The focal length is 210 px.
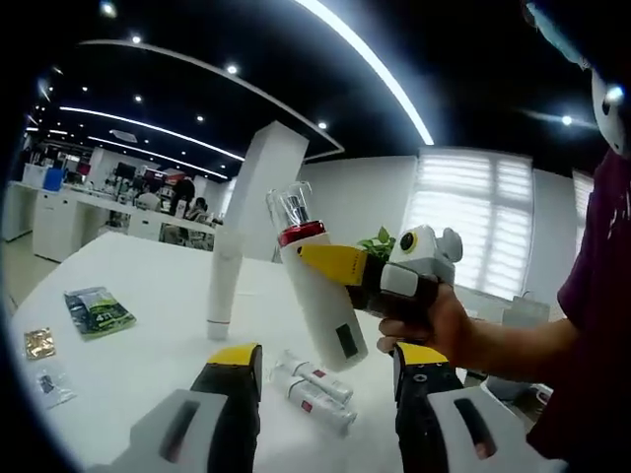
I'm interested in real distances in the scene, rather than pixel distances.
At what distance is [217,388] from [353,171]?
352.4cm

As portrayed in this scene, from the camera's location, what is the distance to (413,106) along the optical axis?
1.60m

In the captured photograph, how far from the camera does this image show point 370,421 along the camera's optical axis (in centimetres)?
19.5

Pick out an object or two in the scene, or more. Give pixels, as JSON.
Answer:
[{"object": "dark maroon short sleeve", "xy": [603, 286]}]

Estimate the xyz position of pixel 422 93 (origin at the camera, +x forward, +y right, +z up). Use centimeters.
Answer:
(158.6, 105.1, 169.0)

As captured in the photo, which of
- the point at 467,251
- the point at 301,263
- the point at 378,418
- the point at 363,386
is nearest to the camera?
the point at 301,263

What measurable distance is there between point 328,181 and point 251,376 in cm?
375.3

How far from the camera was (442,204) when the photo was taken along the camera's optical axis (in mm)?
2271

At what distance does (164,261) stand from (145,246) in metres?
0.20

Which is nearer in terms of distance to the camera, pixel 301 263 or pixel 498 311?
pixel 301 263

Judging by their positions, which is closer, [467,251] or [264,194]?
[467,251]

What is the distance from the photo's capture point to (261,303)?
541 millimetres

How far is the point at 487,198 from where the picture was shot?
186.4 centimetres

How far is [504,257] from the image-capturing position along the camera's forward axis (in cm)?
165.9

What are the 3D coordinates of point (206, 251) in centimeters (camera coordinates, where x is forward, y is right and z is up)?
(95.6, -60.9, -0.8)

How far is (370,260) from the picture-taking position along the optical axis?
158 millimetres

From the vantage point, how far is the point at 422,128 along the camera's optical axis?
1.90 metres

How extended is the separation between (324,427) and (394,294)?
0.18 meters
